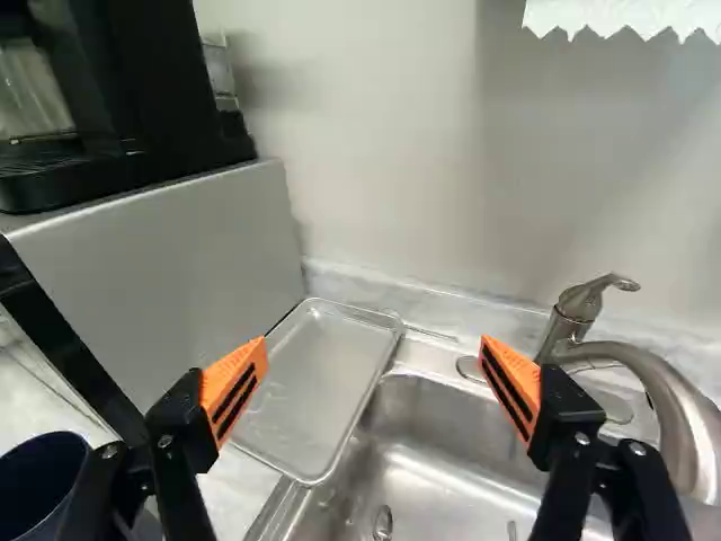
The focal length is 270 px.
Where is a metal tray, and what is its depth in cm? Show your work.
Position in the image: (331, 348)
Opposite edges: (269, 464), (348, 306)
Apparent size = √((348 − 269)² + (464 − 306)²) = 177 px
Physical size ≈ 31.3 cm
Depth = focal length × physical size / apparent size = 270 × 31.3 / 177 = 47.7 cm
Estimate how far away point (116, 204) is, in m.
0.253
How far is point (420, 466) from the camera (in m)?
0.501
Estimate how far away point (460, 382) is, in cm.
44.5
